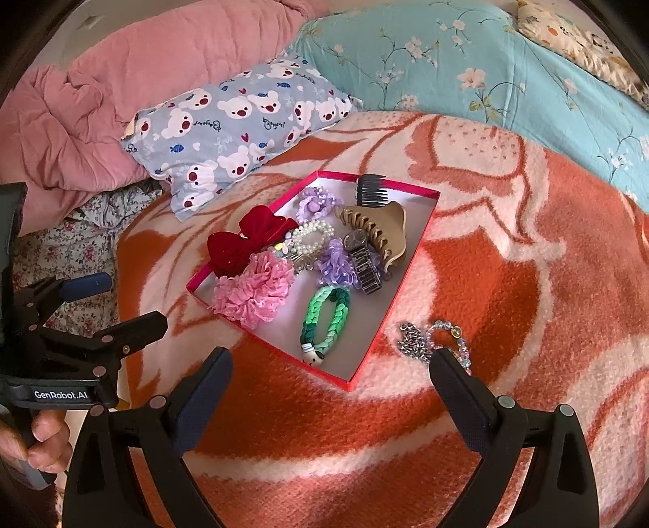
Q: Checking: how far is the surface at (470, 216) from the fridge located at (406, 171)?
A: not in frame
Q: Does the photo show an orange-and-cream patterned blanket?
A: yes
